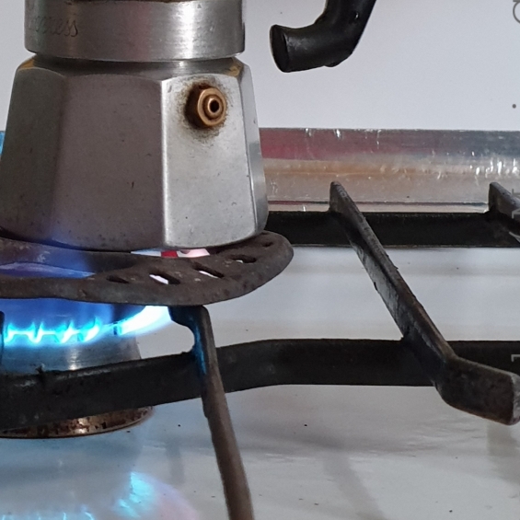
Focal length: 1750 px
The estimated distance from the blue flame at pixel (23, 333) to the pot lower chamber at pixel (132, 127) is 66 mm.
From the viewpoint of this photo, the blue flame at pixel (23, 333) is 471 mm away.
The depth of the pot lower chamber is 495 mm.
